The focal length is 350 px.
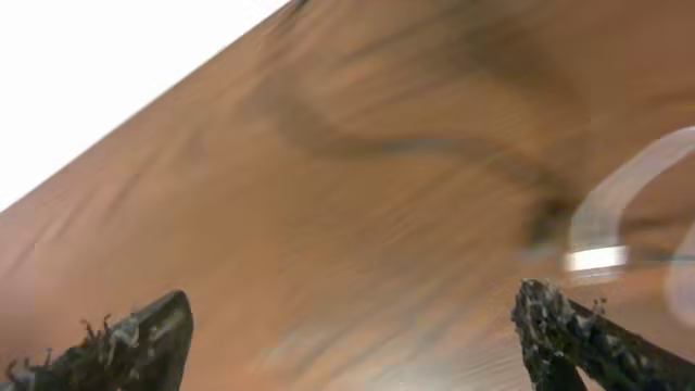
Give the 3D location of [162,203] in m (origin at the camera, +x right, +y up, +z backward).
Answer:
(-0.200, -0.011, -0.385)

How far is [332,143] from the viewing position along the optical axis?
1.047ft

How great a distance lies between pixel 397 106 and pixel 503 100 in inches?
3.25

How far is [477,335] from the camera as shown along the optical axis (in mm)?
262

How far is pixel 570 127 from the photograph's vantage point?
253 mm

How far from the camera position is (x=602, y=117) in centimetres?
24.7

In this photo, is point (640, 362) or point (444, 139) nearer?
point (640, 362)

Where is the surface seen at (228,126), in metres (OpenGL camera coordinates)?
(-0.119, 0.069, -0.363)

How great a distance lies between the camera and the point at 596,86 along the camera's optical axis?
9.84 inches

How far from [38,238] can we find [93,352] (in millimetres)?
522

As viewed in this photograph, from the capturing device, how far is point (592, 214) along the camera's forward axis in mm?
243

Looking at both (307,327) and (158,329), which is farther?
(307,327)

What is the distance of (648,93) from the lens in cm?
23.9

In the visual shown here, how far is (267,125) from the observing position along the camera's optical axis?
1.136 feet

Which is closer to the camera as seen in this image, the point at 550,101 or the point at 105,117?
the point at 550,101

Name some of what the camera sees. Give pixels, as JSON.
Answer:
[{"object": "white cable", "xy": [635, 179]}]

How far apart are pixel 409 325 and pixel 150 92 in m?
0.37

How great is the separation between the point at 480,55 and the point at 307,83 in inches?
6.04
